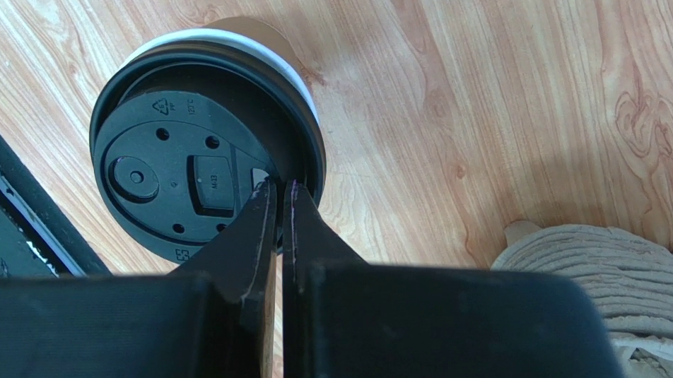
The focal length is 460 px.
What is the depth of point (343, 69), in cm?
26.2
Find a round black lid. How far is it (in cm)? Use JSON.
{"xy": [204, 161], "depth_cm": 15.1}
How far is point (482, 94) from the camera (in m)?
0.26
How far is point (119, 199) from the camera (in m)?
0.17
